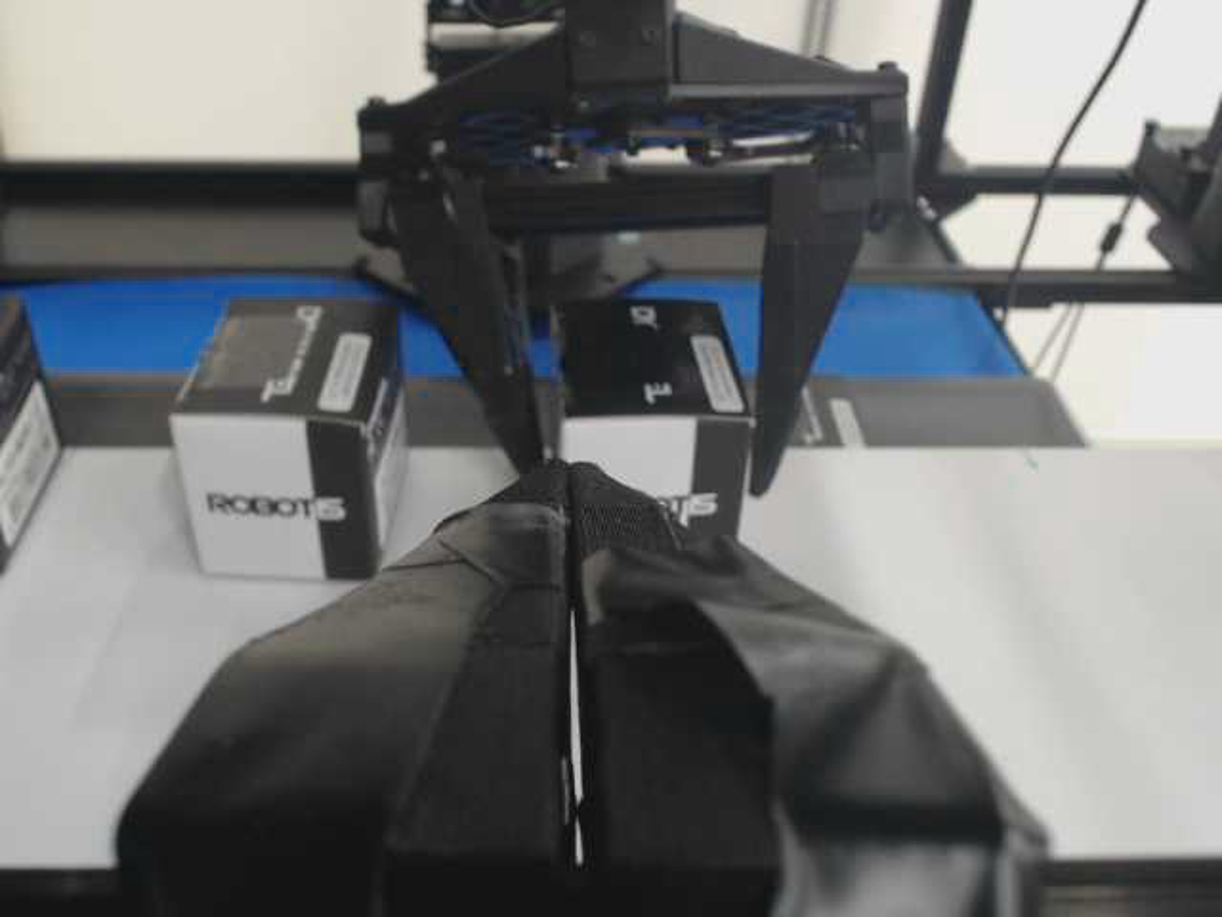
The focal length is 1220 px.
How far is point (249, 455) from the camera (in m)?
0.31
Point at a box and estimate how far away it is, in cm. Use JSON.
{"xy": [287, 421], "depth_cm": 30.2}
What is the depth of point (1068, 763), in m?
0.29
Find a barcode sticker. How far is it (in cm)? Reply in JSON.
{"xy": [722, 392], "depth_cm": 31.7}
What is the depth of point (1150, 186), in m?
0.96
